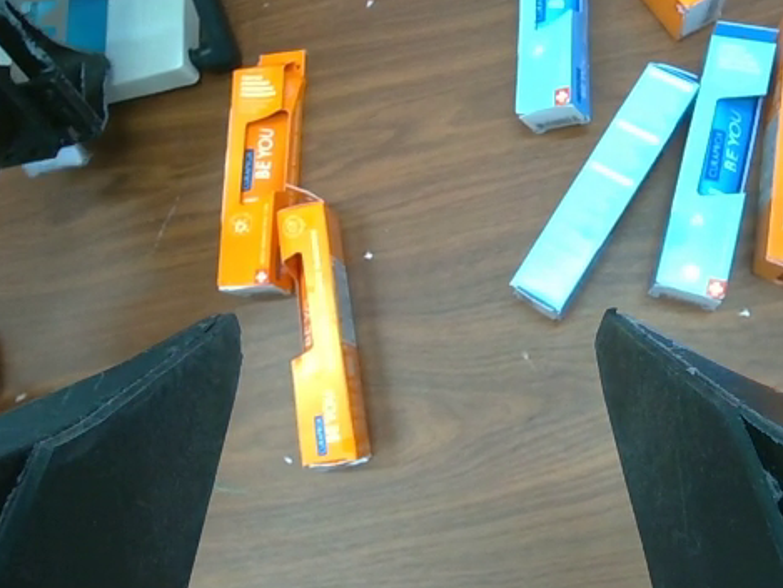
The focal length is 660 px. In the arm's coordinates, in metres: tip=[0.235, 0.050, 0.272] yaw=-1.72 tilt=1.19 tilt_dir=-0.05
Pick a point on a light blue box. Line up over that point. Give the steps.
Light blue box: at (566, 248)
Where the gripper would land: (518, 405)
Error right in the image ~ 0.034 m
Error up in the image ~ 0.084 m
Image right, in the arm's axes = (cos(yaw), sin(yaw)) = (cos(-1.72), sin(-1.72)) = (-0.149, -0.989)
Image up, in the arm's axes = (-sin(yaw), cos(yaw)) = (0.989, -0.149)
Move = error right * image right + error up * image up = 0.034 * (-0.149, -0.989) + 0.084 * (0.989, -0.149) = (0.078, -0.046) m
Goal = tip + move = (0.235, 0.050) + (0.078, -0.046) = (0.313, 0.004) m
Distance to move = sqrt(0.078**2 + (-0.046)**2) = 0.091 m
Lined up to begin with (within 0.02 m)? 0.091 >= 0.02, so no
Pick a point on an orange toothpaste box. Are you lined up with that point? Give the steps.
Orange toothpaste box: at (262, 162)
Where the gripper would land: (518, 405)
Error right in the image ~ -0.164 m
Error up in the image ~ 0.159 m
Image right, in the arm's axes = (cos(yaw), sin(yaw)) = (cos(-1.72), sin(-1.72)) = (-0.149, -0.989)
Image up, in the arm's axes = (-sin(yaw), cos(yaw)) = (0.989, -0.149)
Move = error right * image right + error up * image up = -0.164 * (-0.149, -0.989) + 0.159 * (0.989, -0.149) = (0.182, 0.139) m
Goal = tip + move = (0.235, 0.050) + (0.182, 0.139) = (0.417, 0.189) m
Distance to move = sqrt(0.182**2 + 0.139**2) = 0.229 m
Lined up (within 0.02 m)? 0.229 >= 0.02, so no
